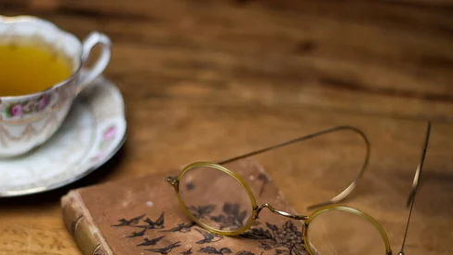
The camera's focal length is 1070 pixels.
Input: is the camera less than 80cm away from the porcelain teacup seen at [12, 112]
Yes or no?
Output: yes
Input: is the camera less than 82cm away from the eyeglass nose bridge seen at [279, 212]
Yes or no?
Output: yes
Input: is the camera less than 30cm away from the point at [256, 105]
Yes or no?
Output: no
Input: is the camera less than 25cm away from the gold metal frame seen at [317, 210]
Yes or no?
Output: no
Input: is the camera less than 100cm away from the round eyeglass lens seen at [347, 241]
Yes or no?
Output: yes
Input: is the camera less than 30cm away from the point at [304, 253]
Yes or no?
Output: no
